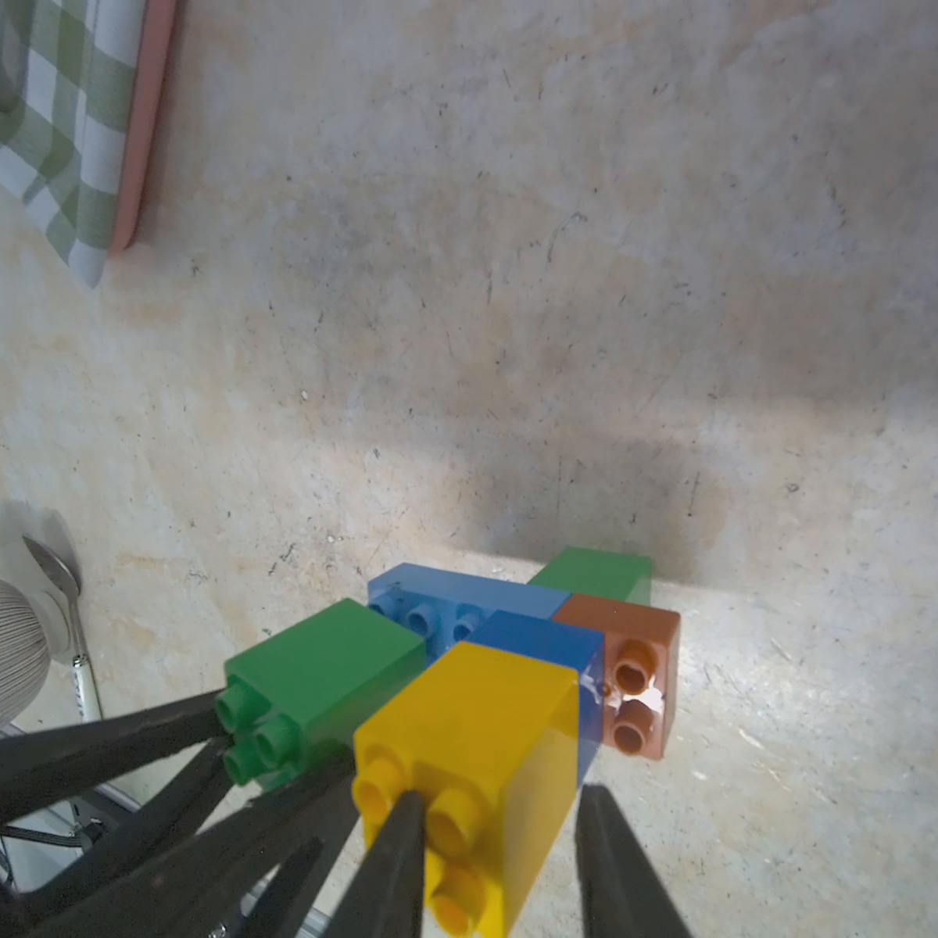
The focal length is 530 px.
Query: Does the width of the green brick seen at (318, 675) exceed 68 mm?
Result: nope
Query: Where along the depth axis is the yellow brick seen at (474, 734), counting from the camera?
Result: 92 mm
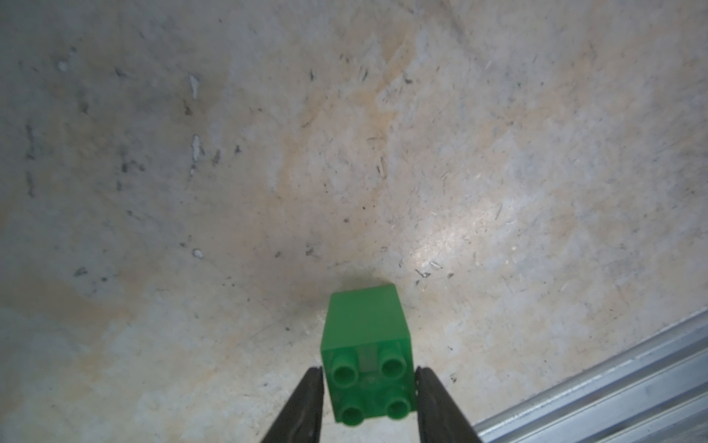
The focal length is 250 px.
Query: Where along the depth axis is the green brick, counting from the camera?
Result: 82 mm
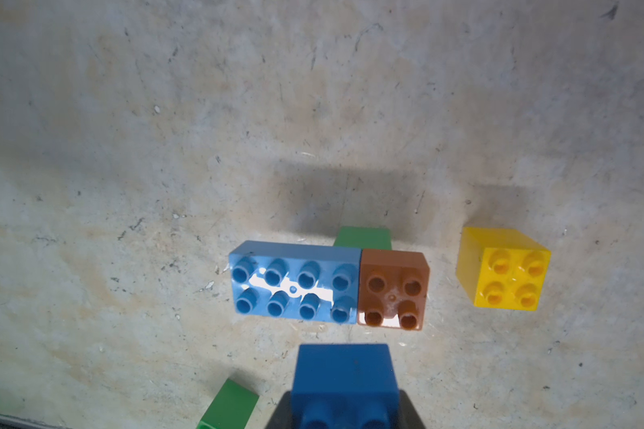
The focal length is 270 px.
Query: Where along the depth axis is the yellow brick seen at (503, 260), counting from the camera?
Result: 136 mm
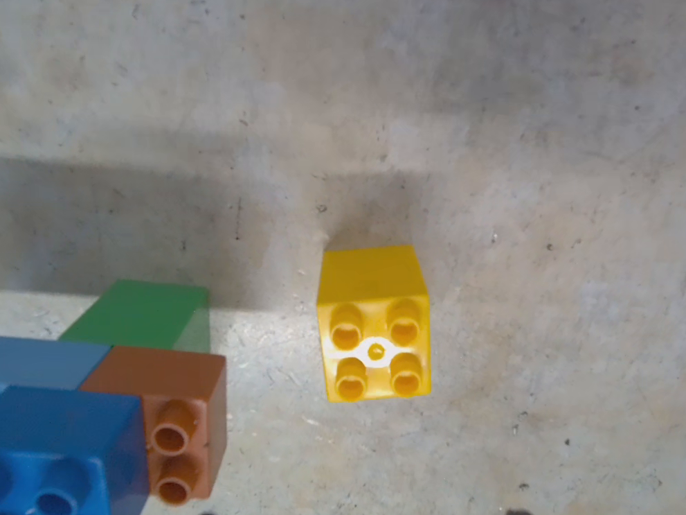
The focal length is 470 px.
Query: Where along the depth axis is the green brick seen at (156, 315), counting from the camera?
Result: 150 mm
